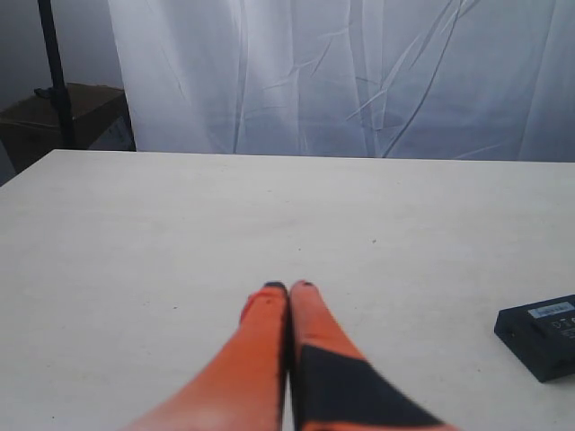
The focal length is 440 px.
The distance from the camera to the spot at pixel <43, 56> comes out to 84.7 cm.
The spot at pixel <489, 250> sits 47.4 cm from the camera.
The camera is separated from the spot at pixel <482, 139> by 79.3 cm.
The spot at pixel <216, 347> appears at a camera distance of 35.5 cm.
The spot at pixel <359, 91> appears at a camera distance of 77.0 cm.
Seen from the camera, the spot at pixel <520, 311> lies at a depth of 35.8 cm.
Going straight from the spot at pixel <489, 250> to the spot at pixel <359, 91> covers 39.1 cm.
